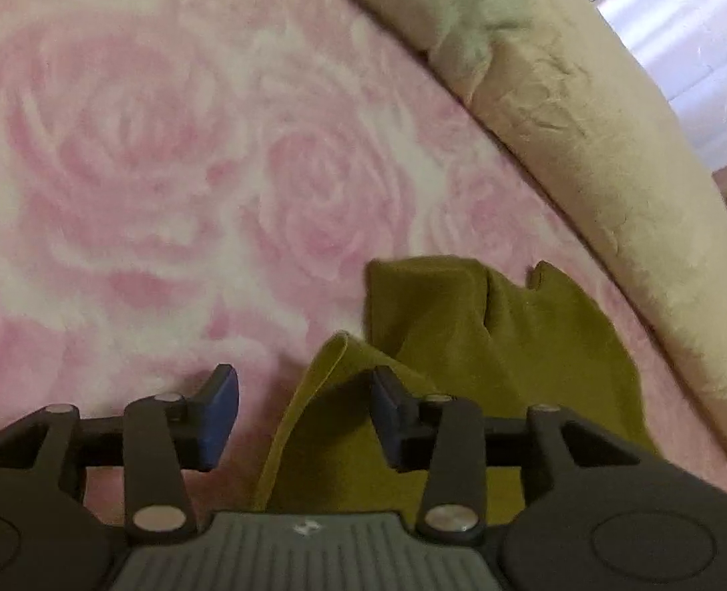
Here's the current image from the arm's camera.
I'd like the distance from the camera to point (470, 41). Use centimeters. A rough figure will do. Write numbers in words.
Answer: thirty-three centimetres
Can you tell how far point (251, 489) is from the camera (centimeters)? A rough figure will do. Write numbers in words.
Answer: fifteen centimetres
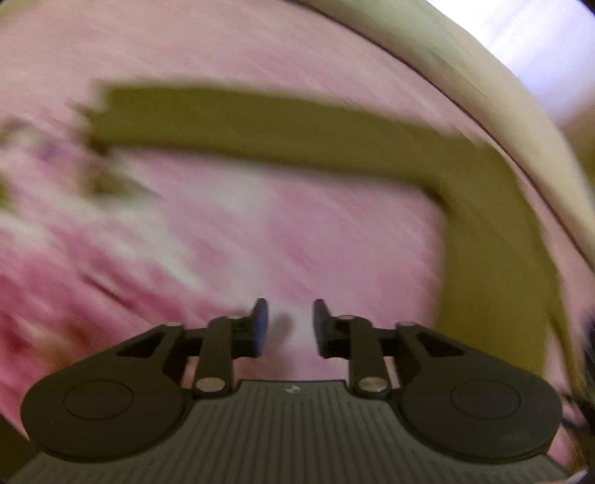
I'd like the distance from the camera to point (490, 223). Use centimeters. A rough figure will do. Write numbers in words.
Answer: thirty-four centimetres
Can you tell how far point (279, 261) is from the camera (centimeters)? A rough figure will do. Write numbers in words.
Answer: twenty-one centimetres
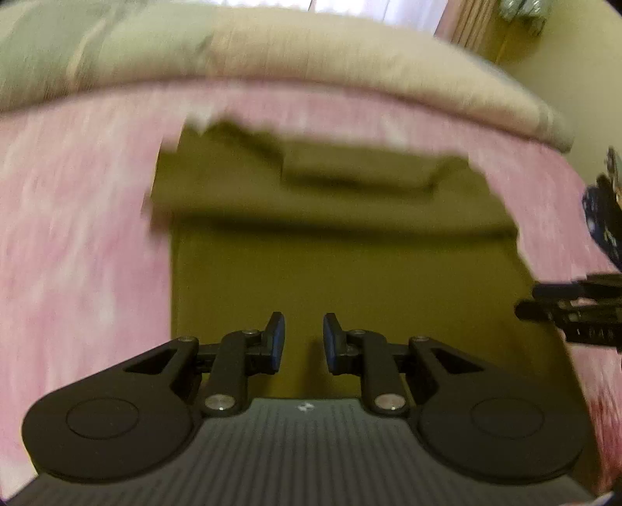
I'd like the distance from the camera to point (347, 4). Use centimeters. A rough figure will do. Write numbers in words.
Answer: one hundred seventeen centimetres
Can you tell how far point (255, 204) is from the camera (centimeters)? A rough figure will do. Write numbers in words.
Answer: twenty-one centimetres
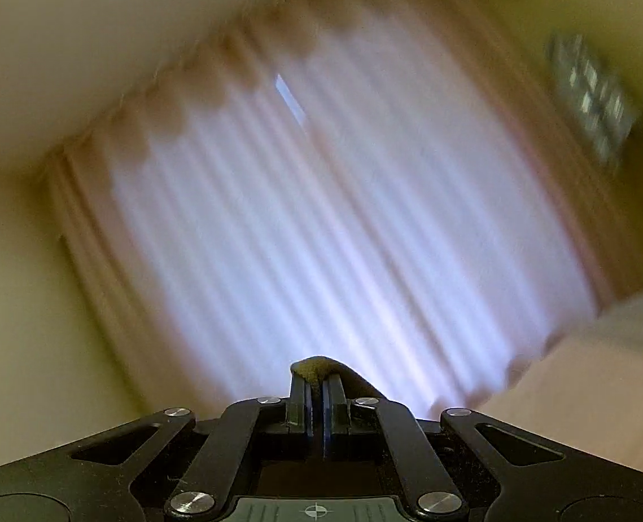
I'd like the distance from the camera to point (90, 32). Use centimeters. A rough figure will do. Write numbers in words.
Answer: one hundred forty-three centimetres
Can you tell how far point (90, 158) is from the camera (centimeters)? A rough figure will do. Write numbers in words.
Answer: two hundred ten centimetres
